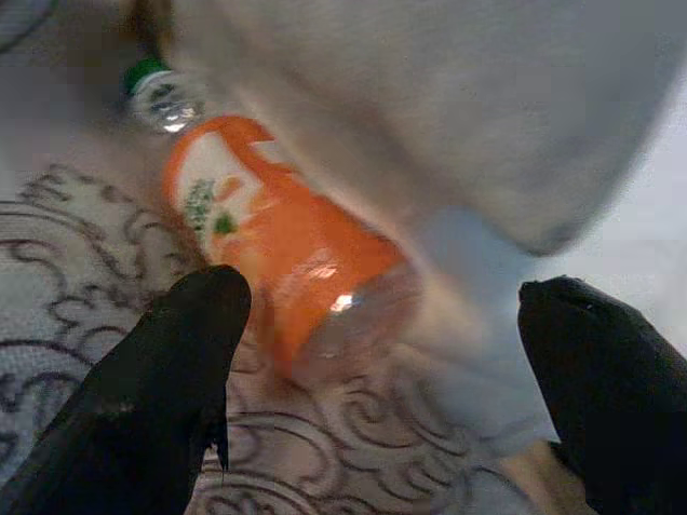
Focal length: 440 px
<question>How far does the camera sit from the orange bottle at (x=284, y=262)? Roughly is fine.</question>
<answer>around 5 in</answer>
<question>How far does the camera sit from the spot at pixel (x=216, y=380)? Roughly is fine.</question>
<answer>around 3 in</answer>
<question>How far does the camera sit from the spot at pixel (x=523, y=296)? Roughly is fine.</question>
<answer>around 4 in</answer>
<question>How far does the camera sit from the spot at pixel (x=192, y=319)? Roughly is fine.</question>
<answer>around 3 in</answer>
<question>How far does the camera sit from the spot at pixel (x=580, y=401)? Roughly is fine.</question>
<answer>around 3 in</answer>
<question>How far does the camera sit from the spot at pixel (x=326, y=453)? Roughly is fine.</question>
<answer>around 5 in</answer>
